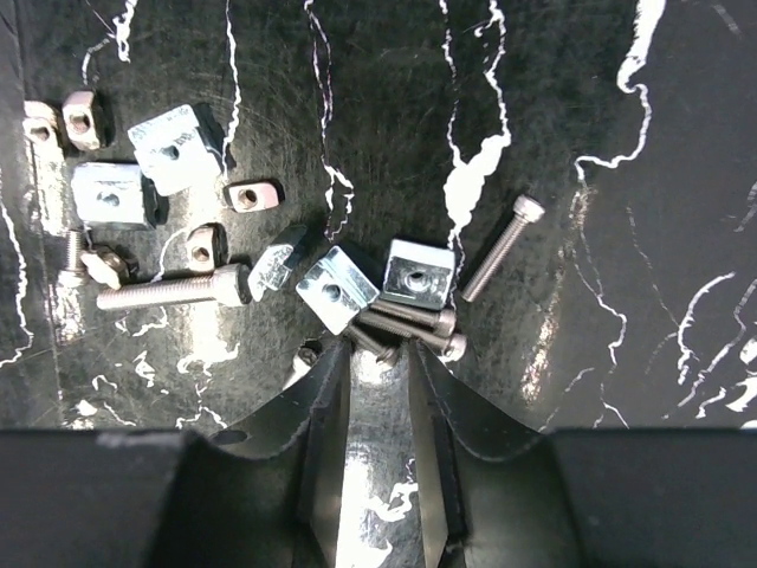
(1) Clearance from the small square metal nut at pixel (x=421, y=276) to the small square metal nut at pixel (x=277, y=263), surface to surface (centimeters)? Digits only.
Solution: 2.4
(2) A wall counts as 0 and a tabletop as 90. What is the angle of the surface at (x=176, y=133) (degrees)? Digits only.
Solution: 83
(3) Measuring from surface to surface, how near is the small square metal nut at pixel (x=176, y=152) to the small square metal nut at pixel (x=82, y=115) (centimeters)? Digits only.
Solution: 1.0
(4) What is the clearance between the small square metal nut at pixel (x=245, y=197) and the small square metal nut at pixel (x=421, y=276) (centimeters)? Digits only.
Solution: 3.5
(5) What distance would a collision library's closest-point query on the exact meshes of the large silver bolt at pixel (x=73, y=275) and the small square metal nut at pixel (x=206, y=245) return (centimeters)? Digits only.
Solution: 3.2
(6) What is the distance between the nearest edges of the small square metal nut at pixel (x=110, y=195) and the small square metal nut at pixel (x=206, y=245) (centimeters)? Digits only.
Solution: 1.0
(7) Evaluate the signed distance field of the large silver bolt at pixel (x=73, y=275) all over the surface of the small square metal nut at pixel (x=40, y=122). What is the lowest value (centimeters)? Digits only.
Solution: 2.2
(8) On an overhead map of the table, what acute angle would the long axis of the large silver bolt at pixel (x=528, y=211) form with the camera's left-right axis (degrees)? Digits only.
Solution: 58
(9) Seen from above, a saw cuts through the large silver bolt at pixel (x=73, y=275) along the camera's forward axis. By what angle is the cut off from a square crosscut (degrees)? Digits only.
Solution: 88
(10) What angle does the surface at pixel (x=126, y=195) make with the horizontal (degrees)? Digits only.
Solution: 9
